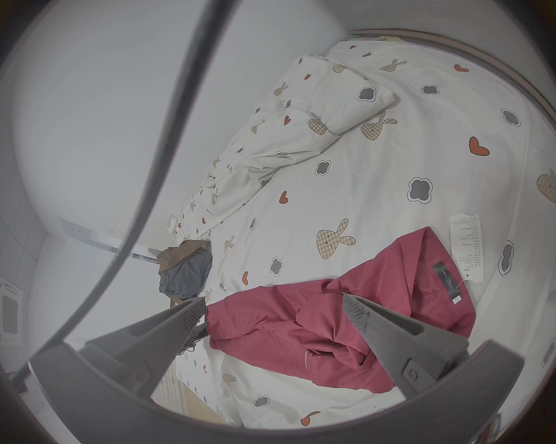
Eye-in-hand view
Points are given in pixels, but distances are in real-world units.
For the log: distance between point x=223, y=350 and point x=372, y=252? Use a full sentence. A straight line from point x=223, y=350 to point x=372, y=252 would be 510 mm long.
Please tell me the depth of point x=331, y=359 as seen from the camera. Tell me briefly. Looking through the camera, point x=331, y=359 is about 172 mm away.
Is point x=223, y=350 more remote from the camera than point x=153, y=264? no
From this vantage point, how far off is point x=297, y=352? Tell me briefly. The distance between the lens and point x=297, y=352 is 244 mm.
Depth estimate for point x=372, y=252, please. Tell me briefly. Point x=372, y=252 is at a depth of 232 mm.
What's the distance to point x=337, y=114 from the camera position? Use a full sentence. The distance from the camera to point x=337, y=114 comes out to 309 mm.
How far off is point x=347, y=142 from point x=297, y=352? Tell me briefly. From point x=297, y=352 to point x=347, y=142 it is 470 mm.
